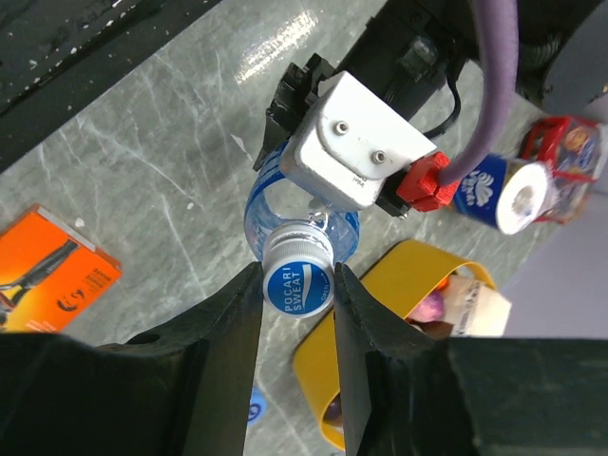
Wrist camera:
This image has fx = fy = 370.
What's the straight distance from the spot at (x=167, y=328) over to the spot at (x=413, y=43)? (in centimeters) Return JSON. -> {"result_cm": 18.3}
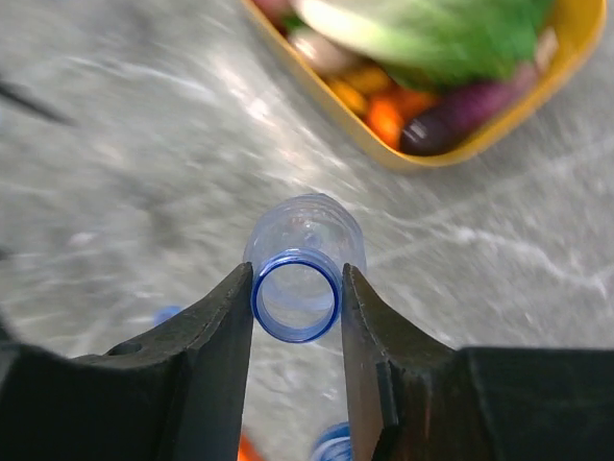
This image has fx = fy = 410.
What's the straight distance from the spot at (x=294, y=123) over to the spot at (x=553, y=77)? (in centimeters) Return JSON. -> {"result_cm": 23.0}
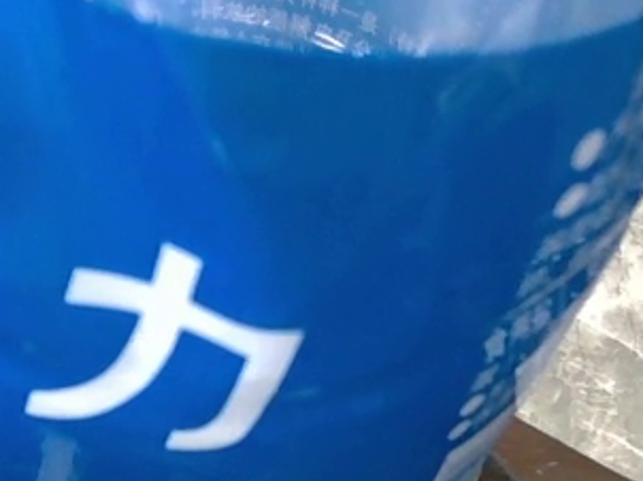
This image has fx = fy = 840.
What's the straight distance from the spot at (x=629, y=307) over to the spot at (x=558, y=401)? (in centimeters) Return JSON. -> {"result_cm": 3.6}
